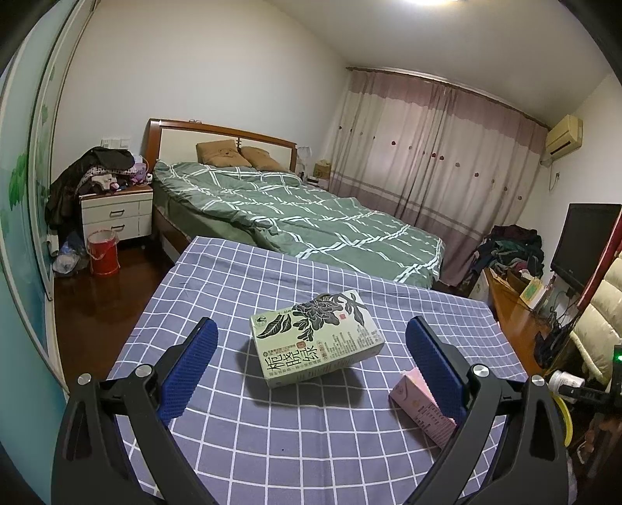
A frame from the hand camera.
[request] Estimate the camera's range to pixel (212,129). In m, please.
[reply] 1.886 m
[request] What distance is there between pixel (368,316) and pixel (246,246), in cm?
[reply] 24.9 cm
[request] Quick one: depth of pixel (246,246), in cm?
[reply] 40.1 cm
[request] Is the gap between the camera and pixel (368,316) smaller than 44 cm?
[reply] yes
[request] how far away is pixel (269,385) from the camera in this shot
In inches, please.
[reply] 7.5 in
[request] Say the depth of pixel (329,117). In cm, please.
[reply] 314.0 cm
